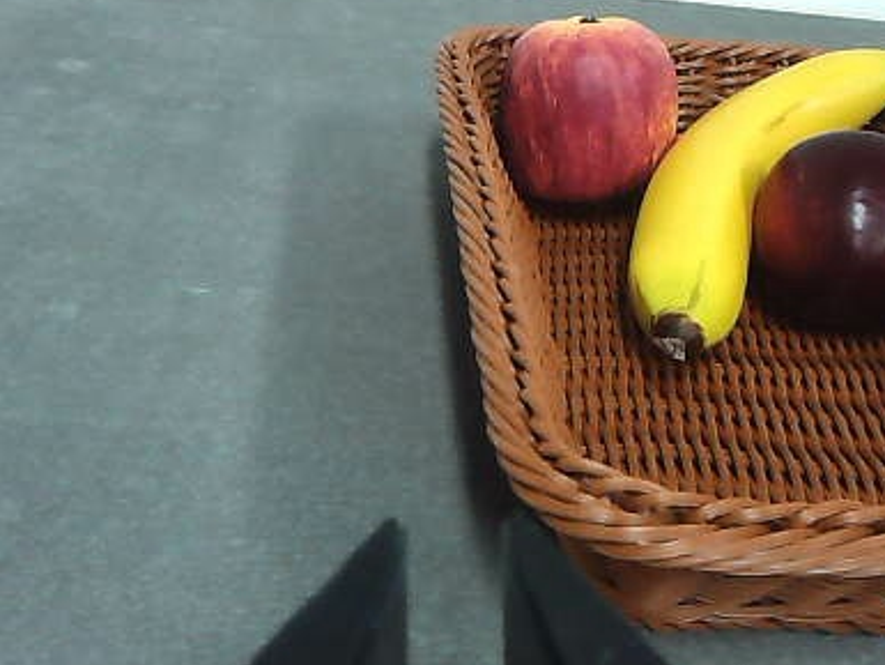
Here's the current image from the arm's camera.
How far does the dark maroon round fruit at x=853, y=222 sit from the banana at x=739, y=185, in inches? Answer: 1.7
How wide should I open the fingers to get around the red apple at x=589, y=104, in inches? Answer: 2.6
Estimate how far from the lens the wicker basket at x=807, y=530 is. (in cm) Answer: 20.9
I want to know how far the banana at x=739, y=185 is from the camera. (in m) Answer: 0.364
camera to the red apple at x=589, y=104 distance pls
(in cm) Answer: 37.8
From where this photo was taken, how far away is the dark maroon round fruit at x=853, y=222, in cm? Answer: 33.4
